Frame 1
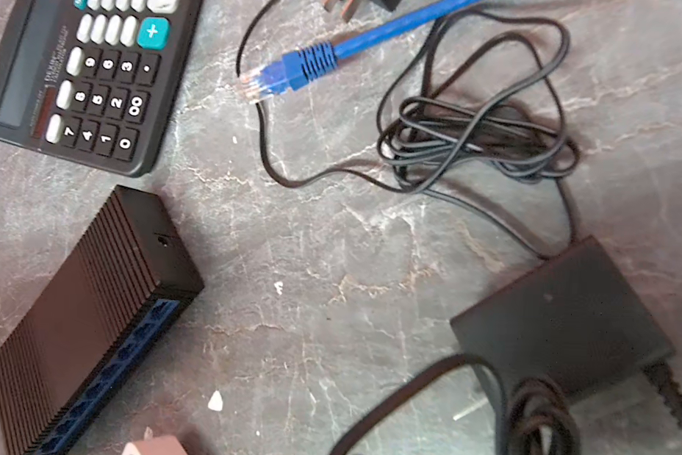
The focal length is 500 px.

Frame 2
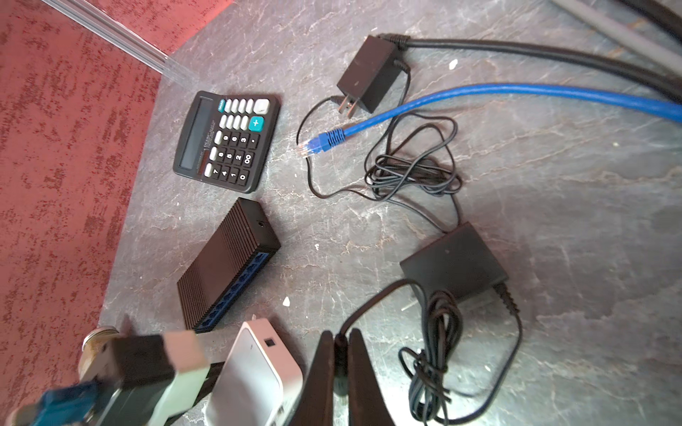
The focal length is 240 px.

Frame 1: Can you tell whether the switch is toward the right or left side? Left
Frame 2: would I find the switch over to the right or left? Left
